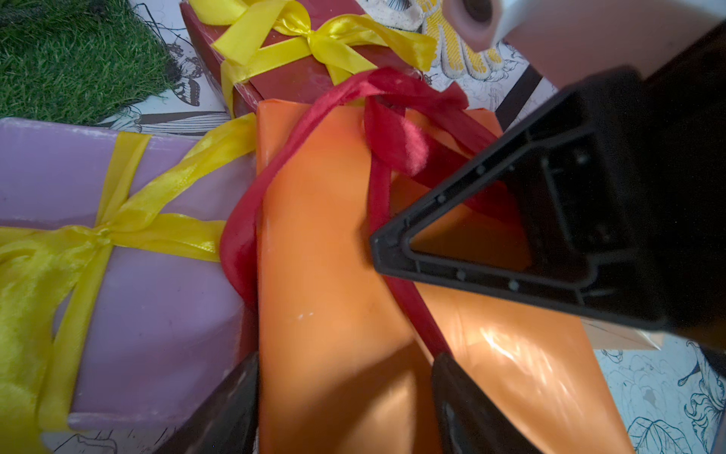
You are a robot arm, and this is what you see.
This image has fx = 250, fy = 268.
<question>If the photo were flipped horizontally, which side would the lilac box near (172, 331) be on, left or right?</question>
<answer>right</answer>
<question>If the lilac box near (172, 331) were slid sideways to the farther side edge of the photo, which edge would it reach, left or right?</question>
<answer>right</answer>
